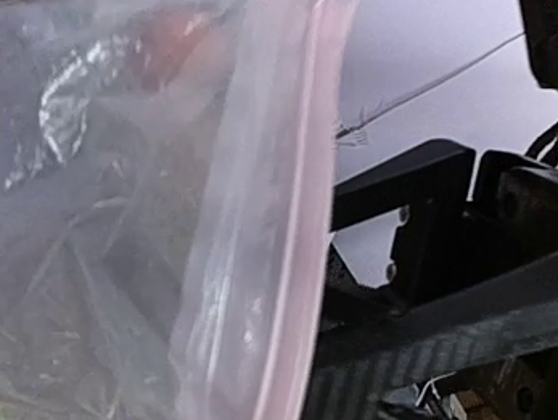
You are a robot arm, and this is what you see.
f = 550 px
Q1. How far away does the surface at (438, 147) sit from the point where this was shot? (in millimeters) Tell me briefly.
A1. It's roughly 165mm from the lens.

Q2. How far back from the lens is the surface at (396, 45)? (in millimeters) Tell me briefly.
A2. About 633mm from the camera.

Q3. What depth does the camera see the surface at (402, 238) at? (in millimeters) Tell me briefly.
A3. Its depth is about 171mm.

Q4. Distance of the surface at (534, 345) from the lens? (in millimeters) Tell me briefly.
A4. Around 88mm.

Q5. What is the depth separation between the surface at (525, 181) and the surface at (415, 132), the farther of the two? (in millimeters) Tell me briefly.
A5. By about 531mm.

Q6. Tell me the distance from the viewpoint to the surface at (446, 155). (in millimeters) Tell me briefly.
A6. The surface at (446, 155) sits about 158mm away.

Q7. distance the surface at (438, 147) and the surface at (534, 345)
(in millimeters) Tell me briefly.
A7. Around 88mm, point to point.

